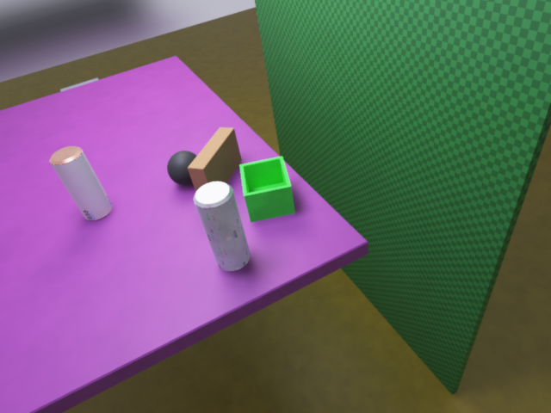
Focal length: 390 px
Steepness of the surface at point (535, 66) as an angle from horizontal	90 degrees
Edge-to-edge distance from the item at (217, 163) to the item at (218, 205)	0.124 metres
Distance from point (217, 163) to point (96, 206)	0.230 metres
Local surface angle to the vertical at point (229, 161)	0 degrees
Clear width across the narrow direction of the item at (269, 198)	0.066 metres
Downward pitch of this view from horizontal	40 degrees
